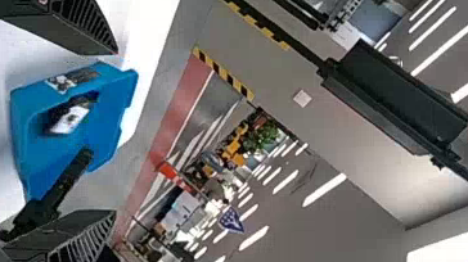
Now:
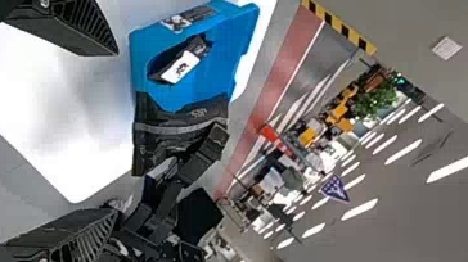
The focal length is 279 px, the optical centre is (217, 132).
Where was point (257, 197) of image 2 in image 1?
[159, 237]
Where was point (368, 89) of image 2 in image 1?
[256, 127]
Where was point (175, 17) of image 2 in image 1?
[60, 77]
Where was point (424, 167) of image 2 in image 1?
[300, 194]
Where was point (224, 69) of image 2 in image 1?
[110, 119]
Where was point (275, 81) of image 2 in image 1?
[172, 120]
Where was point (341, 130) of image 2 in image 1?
[235, 164]
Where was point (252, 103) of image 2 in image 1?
[149, 142]
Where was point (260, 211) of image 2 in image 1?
[162, 252]
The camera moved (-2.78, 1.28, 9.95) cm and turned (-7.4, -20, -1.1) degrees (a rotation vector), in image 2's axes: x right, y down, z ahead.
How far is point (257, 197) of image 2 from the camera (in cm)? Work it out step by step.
In image 1: (159, 237)
Lens distortion: small
With the camera's turn undone = (159, 237) rotated by (7.4, 20, 1.1) degrees = (256, 196)
Shift in x = 256 - 257 = -1 px, too small to triangulate
Estimated depth ~ 799.0 cm
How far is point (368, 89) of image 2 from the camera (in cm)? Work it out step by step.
In image 1: (256, 127)
Lens distortion: small
With the camera's turn undone = (256, 127) rotated by (7.4, 20, 1.1) degrees = (367, 89)
Shift in x = 367 - 368 = -1 px, too small to triangulate
Estimated depth ~ 824.6 cm
